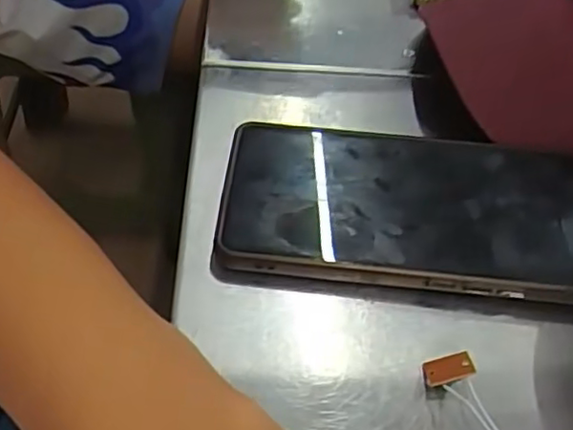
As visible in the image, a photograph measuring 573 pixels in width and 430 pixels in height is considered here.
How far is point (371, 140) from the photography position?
0.293 m

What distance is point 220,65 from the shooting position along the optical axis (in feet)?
1.087

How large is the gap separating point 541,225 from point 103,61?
567 millimetres

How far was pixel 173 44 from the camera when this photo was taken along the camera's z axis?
0.680 meters

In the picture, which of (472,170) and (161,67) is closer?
(472,170)

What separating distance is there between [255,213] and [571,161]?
5.89 inches

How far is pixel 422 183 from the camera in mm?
278

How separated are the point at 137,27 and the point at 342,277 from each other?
0.523 meters

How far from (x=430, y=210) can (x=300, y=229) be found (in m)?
0.056

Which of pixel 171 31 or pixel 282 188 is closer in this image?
pixel 282 188

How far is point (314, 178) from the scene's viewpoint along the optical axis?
0.899ft

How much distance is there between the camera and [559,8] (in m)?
0.307

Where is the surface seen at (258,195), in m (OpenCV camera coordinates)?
(-0.012, -0.009, 0.271)

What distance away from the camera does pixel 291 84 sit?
0.348m

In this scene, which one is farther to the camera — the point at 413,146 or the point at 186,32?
the point at 186,32

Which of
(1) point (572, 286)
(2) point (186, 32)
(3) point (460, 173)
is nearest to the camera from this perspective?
(1) point (572, 286)

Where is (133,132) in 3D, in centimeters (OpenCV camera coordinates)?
(-35.3, -19.1, 142.9)

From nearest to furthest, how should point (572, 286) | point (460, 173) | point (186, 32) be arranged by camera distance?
point (572, 286) → point (460, 173) → point (186, 32)

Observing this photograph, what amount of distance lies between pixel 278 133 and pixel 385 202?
0.060 m

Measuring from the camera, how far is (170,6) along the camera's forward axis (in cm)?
67.1

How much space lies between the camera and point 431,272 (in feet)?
0.820

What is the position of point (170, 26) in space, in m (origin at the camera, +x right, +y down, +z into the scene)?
(-0.128, -0.208, 0.681)

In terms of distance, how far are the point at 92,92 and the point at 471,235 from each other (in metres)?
1.273
